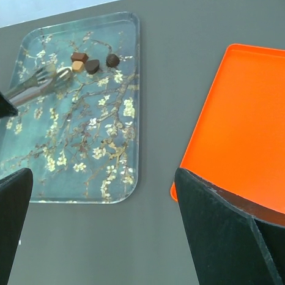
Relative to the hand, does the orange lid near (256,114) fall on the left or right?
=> Right
